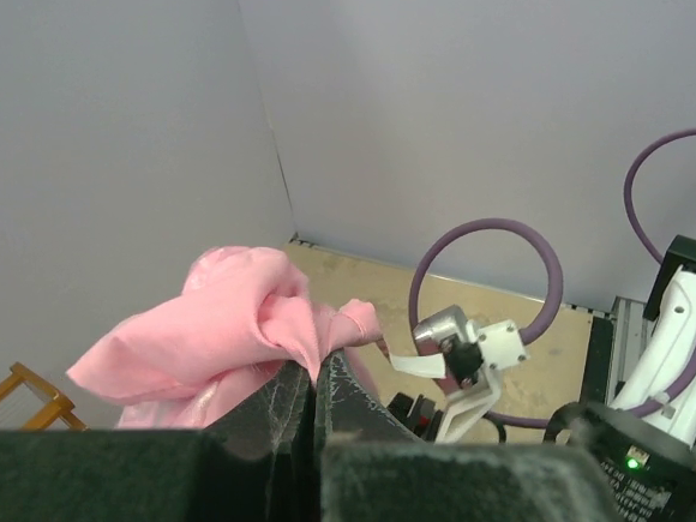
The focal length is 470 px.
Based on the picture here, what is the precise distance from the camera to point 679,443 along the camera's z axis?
0.690 feet

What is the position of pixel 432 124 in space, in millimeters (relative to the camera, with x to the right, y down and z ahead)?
(151, -245, 839)

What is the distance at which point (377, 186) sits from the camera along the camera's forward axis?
0.985 meters

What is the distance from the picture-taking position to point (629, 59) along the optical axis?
64.0 cm

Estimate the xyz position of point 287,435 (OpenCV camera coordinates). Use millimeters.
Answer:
(-10, 28, 75)

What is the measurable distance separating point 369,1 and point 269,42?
0.229m

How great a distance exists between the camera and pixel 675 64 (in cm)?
61.9

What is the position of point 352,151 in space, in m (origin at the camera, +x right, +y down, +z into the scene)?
(0.008, -0.223, 0.961)

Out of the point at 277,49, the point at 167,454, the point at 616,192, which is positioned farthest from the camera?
the point at 277,49

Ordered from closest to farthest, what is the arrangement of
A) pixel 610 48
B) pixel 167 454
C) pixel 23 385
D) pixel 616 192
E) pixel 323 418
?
pixel 167 454 < pixel 323 418 < pixel 23 385 < pixel 610 48 < pixel 616 192

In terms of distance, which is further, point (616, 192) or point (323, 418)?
point (616, 192)

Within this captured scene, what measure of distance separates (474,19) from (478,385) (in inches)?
25.54

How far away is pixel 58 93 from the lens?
2.001 feet

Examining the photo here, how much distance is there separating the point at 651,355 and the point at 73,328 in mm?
731

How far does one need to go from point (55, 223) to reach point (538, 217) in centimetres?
78.4

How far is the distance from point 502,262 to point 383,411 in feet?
3.005

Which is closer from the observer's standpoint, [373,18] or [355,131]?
[373,18]

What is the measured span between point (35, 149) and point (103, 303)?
0.831 feet

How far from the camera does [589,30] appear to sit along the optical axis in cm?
64.1

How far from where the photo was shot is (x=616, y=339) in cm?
82.9

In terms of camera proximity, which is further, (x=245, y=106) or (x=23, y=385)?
(x=245, y=106)

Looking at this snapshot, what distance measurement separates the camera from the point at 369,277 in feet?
3.399

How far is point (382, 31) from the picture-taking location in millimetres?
779
